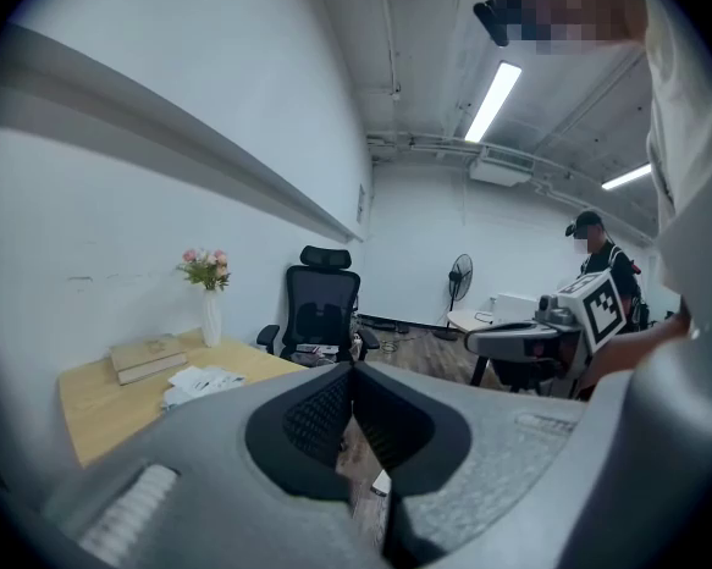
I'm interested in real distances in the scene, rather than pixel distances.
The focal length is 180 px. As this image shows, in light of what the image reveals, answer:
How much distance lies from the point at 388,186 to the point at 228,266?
3253mm

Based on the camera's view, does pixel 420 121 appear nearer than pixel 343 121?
No

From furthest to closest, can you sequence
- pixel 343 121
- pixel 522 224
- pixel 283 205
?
pixel 522 224
pixel 343 121
pixel 283 205

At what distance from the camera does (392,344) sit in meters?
2.49

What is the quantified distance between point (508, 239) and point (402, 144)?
2584 mm

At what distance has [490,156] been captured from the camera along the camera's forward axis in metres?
2.07

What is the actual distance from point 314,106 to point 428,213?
8.922 ft

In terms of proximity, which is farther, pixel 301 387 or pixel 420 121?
pixel 420 121

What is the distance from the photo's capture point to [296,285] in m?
1.26

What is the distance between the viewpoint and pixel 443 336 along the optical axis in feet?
9.37

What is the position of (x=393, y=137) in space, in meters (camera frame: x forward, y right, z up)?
(2.348, 0.601, 2.295)

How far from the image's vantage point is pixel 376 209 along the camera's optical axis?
3.28m

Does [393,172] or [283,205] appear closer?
[283,205]

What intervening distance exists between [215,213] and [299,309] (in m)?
0.80

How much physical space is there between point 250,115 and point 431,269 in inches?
126.41

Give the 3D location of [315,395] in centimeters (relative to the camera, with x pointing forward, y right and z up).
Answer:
(6.8, -1.6, -4.4)

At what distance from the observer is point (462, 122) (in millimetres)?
1877

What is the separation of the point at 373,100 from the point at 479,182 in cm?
246.6

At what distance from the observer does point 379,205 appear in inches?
128.35

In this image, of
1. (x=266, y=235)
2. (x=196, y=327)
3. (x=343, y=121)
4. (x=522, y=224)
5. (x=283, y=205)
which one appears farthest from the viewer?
(x=522, y=224)

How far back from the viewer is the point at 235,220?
76.1cm

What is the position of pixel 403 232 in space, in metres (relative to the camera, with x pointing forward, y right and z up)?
(3.206, 0.869, 0.941)

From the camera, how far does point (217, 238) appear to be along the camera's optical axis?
0.69 metres
